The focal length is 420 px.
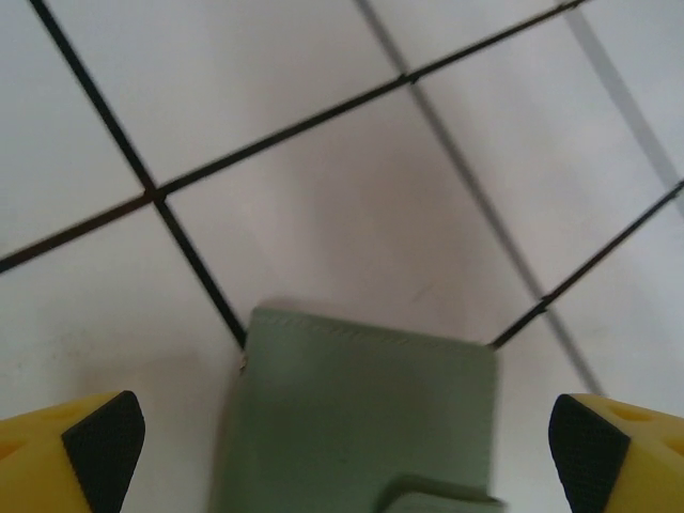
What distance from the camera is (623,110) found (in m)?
0.20

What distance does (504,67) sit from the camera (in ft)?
0.58

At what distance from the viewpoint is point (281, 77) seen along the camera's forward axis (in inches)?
5.66

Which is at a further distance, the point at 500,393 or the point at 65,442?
the point at 500,393

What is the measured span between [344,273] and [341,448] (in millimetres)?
54

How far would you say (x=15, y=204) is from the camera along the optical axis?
113 millimetres

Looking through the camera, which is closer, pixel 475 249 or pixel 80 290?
pixel 80 290

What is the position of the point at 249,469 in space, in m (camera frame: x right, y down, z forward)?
(-0.026, 0.059, 0.119)

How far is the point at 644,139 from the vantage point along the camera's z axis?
0.648ft

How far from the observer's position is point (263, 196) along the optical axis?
0.441ft

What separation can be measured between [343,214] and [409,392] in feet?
0.20

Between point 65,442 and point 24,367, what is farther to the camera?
point 24,367

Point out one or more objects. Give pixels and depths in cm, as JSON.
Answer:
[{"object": "green card holder", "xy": [363, 412], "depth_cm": 13.2}]

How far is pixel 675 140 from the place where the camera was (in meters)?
0.20

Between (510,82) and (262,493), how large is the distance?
179 millimetres

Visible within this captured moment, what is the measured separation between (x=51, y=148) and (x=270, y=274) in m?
0.07

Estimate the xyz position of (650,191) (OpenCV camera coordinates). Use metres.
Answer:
(0.143, -0.031, 0.193)

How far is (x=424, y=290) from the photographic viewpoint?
14.7 centimetres
